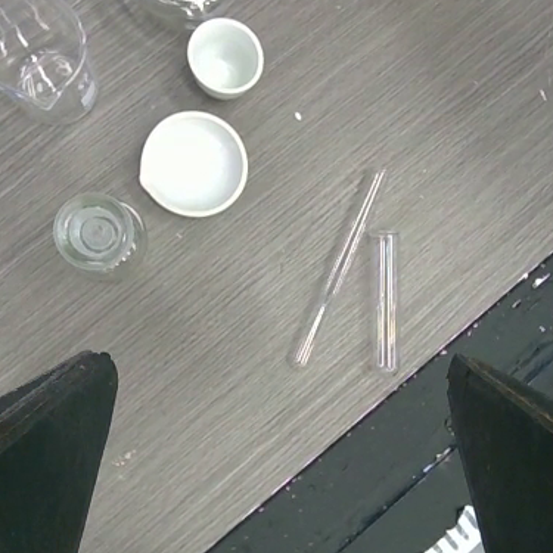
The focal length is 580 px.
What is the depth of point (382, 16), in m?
0.40
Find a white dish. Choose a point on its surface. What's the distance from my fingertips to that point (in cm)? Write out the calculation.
Where the fingertips would meet: pixel (280, 364), depth ≈ 14.9 cm
White dish: pixel (195, 164), depth ≈ 36.4 cm
Forward = object depth - fingertip depth = 36.4 - 14.9 = 21.5 cm
Right of the fingertips ≈ -5.8 cm
Down from the fingertips ≈ -9.9 cm
Straight-line distance = sqrt(forward^2 + right^2 + down^2) = sqrt(21.5^2 + (-5.8)^2 + (-9.9)^2) = 24.4 cm
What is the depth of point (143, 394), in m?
0.38
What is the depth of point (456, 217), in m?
0.41
